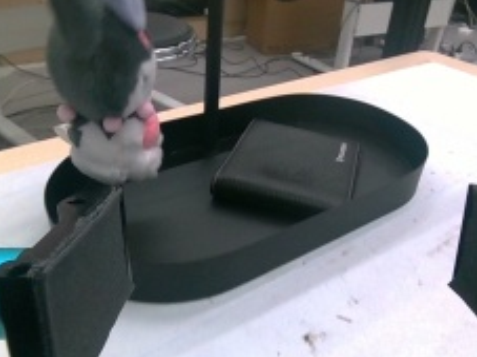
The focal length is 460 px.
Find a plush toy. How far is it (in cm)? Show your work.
Pixel: (101, 64)
Opposite edges: (52, 72), (155, 64)
Apparent size = √((155 - 52)² + (72 - 64)²) = 103 px
True size ≈ 5.4 cm
Distance = focal length · true size / apparent size = 460 · 5.4 / 103 = 24.1 cm
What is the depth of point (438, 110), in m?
0.500
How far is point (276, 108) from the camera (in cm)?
41.7
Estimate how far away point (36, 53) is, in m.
2.136
